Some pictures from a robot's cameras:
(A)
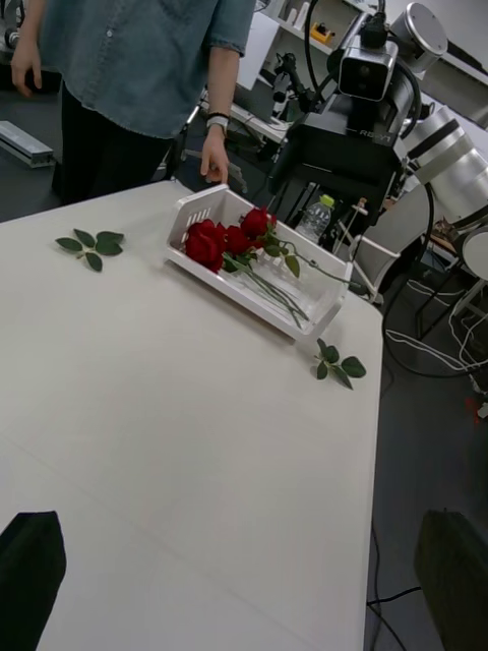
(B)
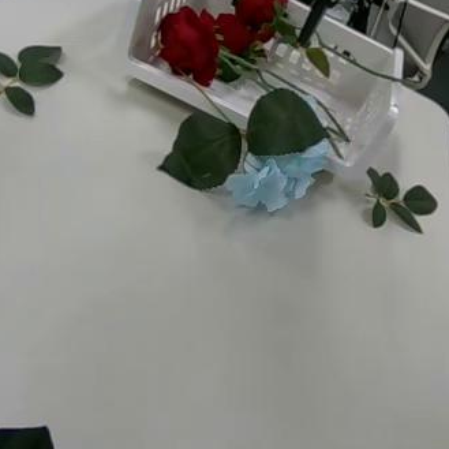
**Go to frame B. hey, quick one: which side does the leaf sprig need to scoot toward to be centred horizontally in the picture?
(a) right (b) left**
b

